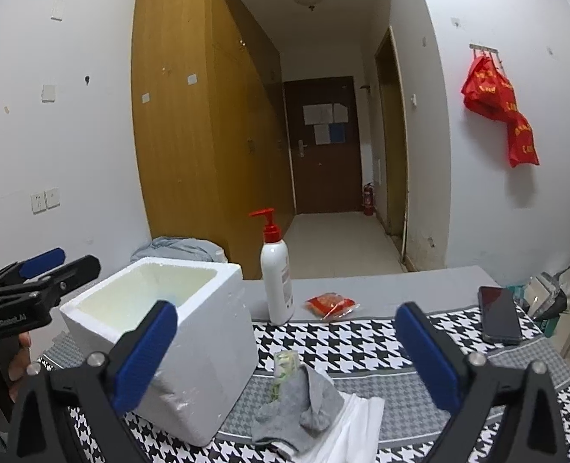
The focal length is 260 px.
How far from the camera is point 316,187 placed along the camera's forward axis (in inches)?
154.84

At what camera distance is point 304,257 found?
258.4 cm

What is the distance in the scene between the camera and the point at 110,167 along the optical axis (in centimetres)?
127.3

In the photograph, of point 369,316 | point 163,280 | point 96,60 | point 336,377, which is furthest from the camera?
point 96,60

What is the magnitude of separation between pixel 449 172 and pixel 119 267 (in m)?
1.934

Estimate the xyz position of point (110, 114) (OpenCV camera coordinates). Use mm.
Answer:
(-1060, -705, 1215)

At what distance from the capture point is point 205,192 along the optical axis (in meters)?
1.503

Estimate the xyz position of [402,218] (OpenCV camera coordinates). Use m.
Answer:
(1.283, -0.140, 2.679)

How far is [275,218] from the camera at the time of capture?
282.3 centimetres

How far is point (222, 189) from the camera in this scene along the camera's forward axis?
5.039ft

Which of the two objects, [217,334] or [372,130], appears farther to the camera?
[372,130]

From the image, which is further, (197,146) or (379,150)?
(379,150)

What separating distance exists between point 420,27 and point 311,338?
1683 millimetres

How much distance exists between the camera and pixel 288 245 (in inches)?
114.47

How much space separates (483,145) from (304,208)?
3136 mm

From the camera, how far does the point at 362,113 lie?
135.75 inches

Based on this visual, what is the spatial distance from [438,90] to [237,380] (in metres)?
1.505
